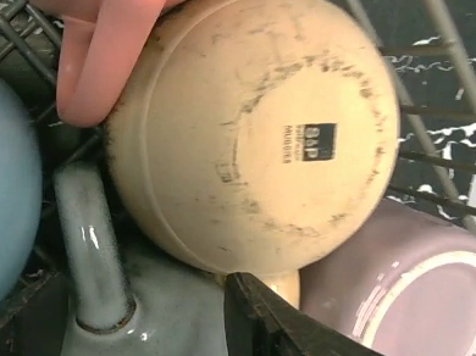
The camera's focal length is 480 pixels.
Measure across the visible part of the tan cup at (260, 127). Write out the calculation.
Real size ~ 9.1 cm
Edges: (189, 263), (326, 1)
Size in pixels = sqrt((326 - 189)**2 + (263 - 1)**2) = 296 px
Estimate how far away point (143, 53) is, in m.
0.14
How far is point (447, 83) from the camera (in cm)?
27.2
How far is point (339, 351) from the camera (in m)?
0.08
